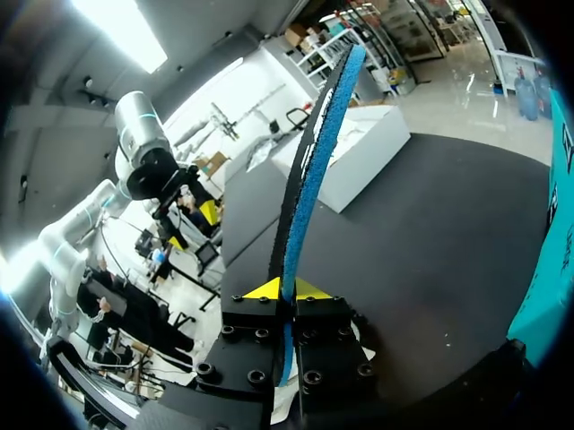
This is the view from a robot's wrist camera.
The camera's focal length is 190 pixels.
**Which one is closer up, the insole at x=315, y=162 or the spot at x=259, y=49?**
The insole at x=315, y=162.

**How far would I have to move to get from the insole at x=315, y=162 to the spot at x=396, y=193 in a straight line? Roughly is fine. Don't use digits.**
Three hundred twenty-two millimetres.

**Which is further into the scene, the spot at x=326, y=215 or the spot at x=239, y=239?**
The spot at x=239, y=239.

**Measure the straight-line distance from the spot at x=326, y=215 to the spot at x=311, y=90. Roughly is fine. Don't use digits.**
Five thousand one hundred twenty-one millimetres.

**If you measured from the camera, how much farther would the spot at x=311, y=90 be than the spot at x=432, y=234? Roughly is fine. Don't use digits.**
Four thousand one hundred thirty-one millimetres.

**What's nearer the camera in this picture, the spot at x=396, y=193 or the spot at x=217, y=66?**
The spot at x=396, y=193.

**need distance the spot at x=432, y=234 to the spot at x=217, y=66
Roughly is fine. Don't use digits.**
Five thousand one hundred ninety-one millimetres.

